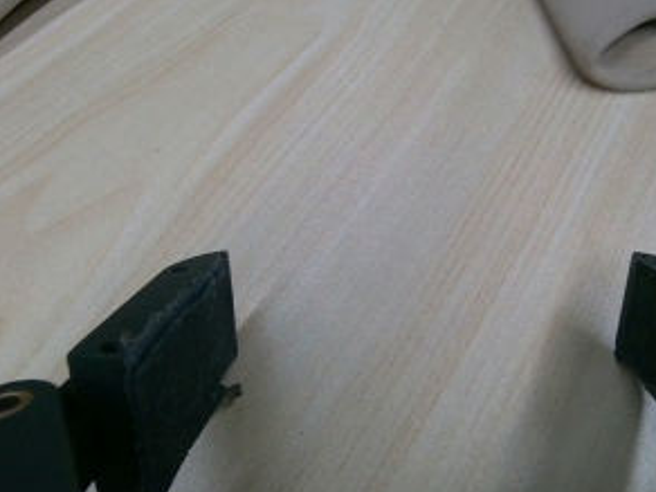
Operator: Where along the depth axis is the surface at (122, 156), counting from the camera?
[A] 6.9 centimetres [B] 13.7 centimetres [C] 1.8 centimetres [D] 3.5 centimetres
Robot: [B]
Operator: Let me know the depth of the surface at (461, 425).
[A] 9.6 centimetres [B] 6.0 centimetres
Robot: [A]
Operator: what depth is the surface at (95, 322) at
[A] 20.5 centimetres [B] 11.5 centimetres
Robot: [B]
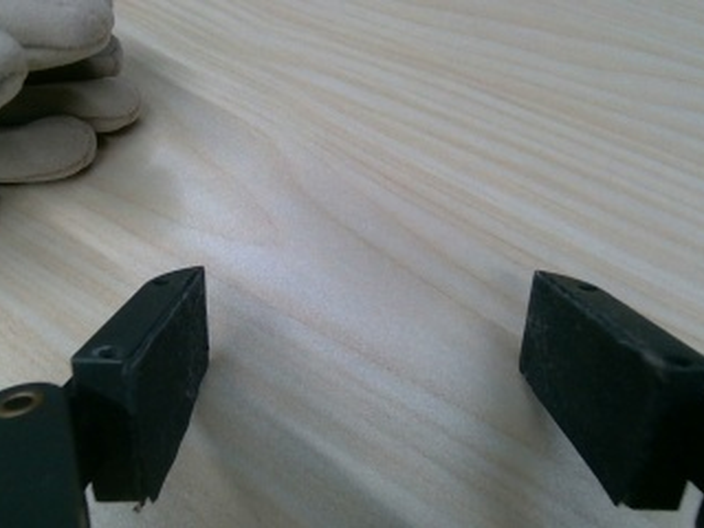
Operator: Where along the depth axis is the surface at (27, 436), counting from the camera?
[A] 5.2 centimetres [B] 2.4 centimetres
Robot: [A]
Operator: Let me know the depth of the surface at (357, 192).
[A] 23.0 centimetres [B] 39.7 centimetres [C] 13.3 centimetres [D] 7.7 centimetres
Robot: [C]
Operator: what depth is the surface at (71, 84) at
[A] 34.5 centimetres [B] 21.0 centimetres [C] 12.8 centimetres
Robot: [C]
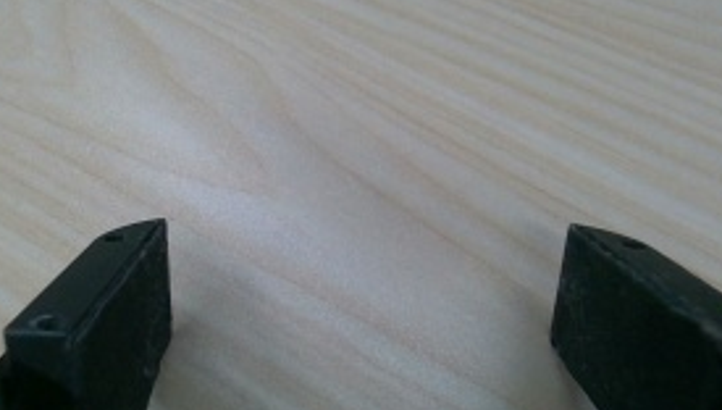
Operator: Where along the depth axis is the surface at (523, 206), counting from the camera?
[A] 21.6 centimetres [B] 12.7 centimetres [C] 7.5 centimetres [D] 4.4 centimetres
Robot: [B]
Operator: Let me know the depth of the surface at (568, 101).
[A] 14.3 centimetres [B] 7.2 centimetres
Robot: [A]
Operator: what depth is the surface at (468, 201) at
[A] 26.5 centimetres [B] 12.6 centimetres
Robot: [B]
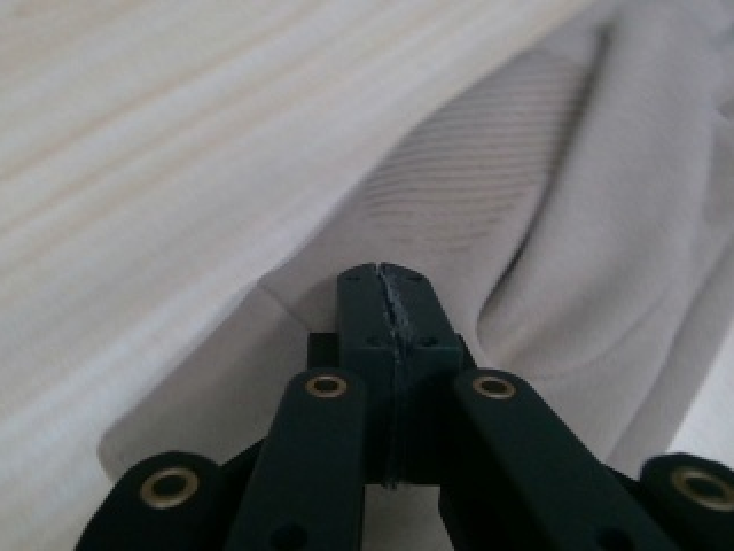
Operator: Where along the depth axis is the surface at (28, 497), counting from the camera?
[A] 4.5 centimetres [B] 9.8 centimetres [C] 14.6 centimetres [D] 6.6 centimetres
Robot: [B]
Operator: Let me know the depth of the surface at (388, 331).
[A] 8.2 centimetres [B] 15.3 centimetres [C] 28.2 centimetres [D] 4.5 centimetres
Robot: [A]
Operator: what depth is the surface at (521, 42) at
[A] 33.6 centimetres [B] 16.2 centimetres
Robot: [B]
